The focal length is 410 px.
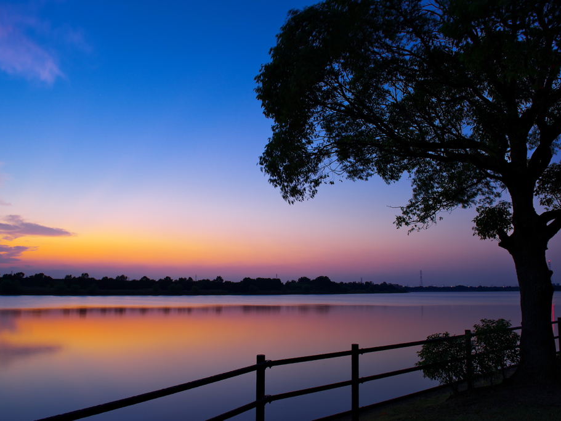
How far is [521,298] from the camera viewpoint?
828 centimetres

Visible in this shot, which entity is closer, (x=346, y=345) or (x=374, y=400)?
(x=374, y=400)

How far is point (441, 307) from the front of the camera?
228 ft

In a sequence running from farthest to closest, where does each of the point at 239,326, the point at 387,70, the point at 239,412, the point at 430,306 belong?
the point at 430,306 → the point at 239,326 → the point at 387,70 → the point at 239,412

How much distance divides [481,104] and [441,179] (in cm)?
304

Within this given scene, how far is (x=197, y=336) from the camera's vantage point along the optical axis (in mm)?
30461

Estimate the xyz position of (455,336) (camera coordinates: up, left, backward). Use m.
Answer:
(-2.46, -3.43, -7.91)

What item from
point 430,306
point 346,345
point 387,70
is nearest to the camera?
point 387,70

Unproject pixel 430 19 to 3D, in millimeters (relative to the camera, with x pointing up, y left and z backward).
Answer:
(3821, -2998, -8099)

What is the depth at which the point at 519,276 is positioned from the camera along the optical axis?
332 inches

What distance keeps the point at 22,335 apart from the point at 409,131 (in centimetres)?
3192

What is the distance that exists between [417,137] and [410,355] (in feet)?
50.9

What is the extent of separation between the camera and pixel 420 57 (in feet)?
27.9

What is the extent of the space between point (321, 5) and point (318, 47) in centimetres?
100

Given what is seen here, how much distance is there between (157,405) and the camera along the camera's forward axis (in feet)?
44.8

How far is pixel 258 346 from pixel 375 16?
2196 centimetres

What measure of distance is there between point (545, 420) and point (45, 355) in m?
24.3

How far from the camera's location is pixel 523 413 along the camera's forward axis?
6150mm

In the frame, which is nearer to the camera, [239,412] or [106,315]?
[239,412]

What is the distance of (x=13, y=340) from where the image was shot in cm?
2769

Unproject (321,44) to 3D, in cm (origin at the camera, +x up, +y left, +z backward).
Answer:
(336, -84, -825)

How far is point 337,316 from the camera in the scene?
159 feet

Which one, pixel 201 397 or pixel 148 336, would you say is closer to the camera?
pixel 201 397
